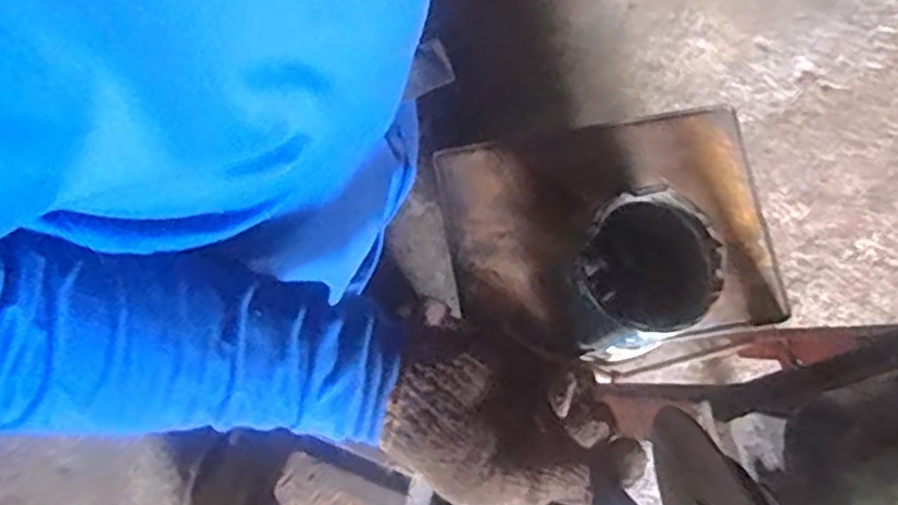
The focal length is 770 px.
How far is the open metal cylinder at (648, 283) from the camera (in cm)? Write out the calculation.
Edges: (641, 188), (641, 354)
Real size: about 21.3 cm
Size in pixels = 354 - 188 = 166 px
Distance from the camera = focal length * real size / size in pixels = 770 * 21.3 / 166 = 98.8 cm
